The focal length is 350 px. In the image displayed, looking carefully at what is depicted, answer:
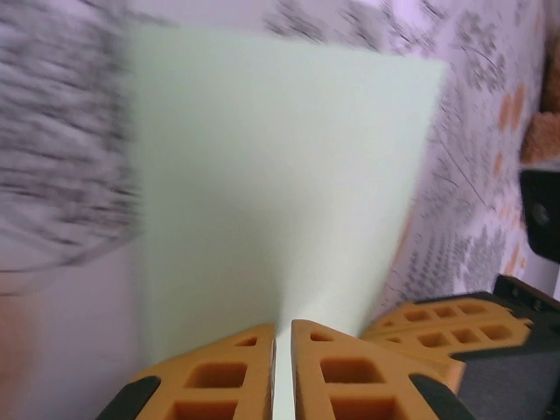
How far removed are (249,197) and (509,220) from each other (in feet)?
1.164

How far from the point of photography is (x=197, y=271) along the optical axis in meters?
0.077

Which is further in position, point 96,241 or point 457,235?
point 457,235

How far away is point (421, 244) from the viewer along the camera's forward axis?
17.7 cm

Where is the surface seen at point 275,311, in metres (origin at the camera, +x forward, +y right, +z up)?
(0.100, 0.000, -0.029)

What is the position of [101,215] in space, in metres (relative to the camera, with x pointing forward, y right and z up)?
(0.060, -0.031, -0.001)

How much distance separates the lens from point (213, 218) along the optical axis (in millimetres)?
78

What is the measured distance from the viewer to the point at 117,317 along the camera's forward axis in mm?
66

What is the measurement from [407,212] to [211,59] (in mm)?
116

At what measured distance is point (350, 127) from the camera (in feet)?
0.359

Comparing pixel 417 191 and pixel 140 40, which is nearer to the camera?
pixel 140 40

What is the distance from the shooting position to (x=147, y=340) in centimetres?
7.2

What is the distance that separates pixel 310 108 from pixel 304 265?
4.6cm

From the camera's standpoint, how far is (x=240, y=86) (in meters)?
0.076

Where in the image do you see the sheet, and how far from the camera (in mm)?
[280, 157], 89 mm

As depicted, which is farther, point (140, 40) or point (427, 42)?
point (427, 42)

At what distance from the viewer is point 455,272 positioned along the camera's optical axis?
0.769ft

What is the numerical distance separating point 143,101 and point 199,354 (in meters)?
0.052
